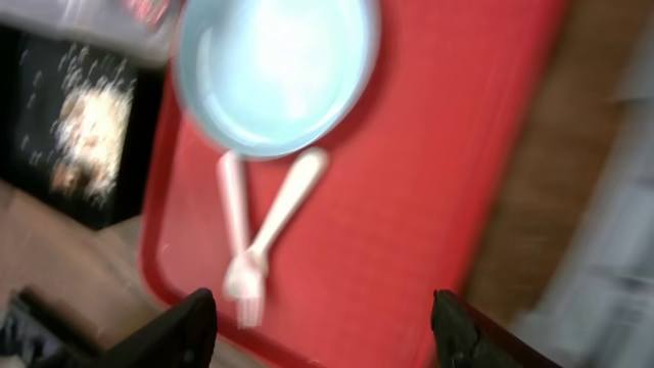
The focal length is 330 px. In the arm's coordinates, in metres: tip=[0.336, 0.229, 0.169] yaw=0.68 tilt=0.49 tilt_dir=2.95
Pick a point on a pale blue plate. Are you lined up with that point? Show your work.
Pale blue plate: at (276, 57)
Where the gripper would land: (398, 214)
Error right in the image: about -0.106 m
Error up in the image: about 0.132 m
Image right, in the arm's axes = (cos(yaw), sin(yaw)) = (cos(0.68), sin(0.68)) = (0.778, 0.629)
Image up, in the arm's axes = (-sin(yaw), cos(yaw)) = (-0.629, 0.778)
Move = error right * image right + error up * image up = -0.106 * (0.778, 0.629) + 0.132 * (-0.629, 0.778) = (-0.165, 0.036) m
Target = tip + move = (0.336, 0.229) + (-0.165, 0.036) = (0.171, 0.265) m
Distance to move = sqrt((-0.165)^2 + 0.036^2) = 0.169 m
Lined up (within 0.02 m)? 0.169 >= 0.02, so no
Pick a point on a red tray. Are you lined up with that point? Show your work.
Red tray: at (375, 244)
Where the gripper would land: (398, 214)
Error right in the image: about -0.017 m
Error up in the image: about -0.026 m
Image right, in the arm's axes = (cos(yaw), sin(yaw)) = (cos(0.68), sin(0.68)) = (0.778, 0.629)
Image up, in the arm's axes = (-sin(yaw), cos(yaw)) = (-0.629, 0.778)
Move = error right * image right + error up * image up = -0.017 * (0.778, 0.629) + (-0.026) * (-0.629, 0.778) = (0.003, -0.031) m
Target = tip + move = (0.336, 0.229) + (0.003, -0.031) = (0.339, 0.198) m
Distance to move = sqrt(0.003^2 + (-0.031)^2) = 0.031 m
Lined up (within 0.02 m)? 0.031 >= 0.02, so no
